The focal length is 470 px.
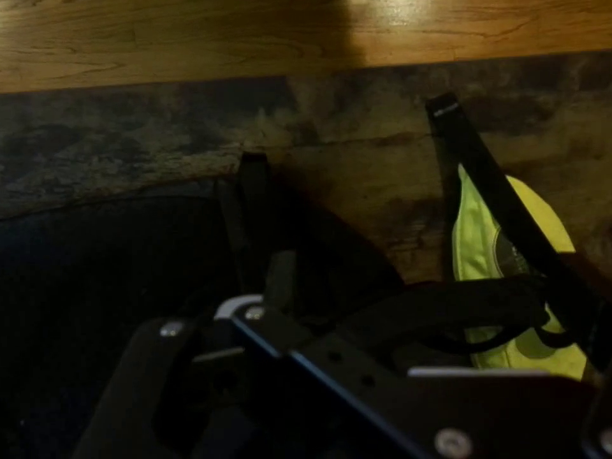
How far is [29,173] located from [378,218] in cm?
25.3

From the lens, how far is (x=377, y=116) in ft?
1.09

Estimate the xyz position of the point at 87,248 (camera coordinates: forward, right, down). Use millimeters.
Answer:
(293, -131, 12)

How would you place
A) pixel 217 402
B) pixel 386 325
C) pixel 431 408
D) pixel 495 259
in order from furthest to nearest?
pixel 495 259 > pixel 386 325 > pixel 217 402 > pixel 431 408

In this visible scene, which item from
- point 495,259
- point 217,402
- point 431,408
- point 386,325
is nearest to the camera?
point 431,408

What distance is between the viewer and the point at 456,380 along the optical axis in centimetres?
8.9

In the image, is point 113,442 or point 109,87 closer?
point 113,442

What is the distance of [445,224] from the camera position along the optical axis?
342 mm

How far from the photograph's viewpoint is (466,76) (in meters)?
0.32

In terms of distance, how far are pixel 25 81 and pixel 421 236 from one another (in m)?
0.30

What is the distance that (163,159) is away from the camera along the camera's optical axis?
0.34 m

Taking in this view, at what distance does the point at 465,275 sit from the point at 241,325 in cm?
24.7

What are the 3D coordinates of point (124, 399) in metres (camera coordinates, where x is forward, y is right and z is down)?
(0.087, -0.033, 0.031)

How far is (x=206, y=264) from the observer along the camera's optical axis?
0.29 meters

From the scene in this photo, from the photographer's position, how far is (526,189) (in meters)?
0.31

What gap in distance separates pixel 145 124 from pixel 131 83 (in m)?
0.03

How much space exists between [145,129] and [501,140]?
254 mm

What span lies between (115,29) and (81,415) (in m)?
0.25

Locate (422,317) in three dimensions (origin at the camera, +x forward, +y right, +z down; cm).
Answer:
(25.3, 6.4, 4.8)

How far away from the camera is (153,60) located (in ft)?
1.09

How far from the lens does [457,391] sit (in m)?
0.09

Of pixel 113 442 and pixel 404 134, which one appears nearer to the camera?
pixel 113 442
